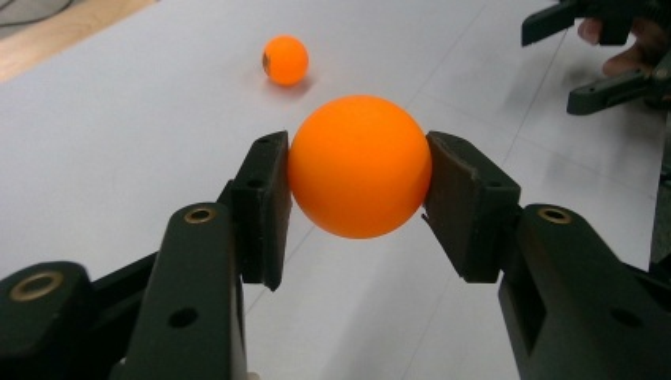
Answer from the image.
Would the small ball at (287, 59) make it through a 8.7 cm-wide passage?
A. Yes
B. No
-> A
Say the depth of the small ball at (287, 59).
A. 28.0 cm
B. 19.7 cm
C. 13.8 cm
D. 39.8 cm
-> A
